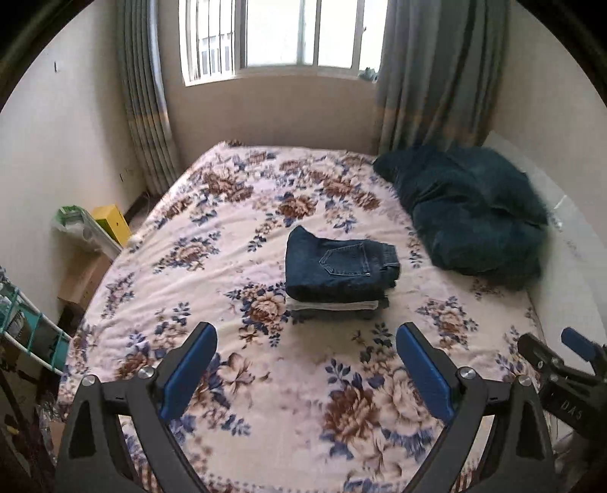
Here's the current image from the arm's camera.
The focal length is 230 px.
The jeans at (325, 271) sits 52.5 centimeters from the camera.
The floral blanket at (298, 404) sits 43.7 centimeters from the camera.
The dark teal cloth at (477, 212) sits 65.6 centimeters from the camera.
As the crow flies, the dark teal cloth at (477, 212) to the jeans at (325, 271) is 61.8 centimeters.
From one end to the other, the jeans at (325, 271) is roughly 26.0 centimeters.
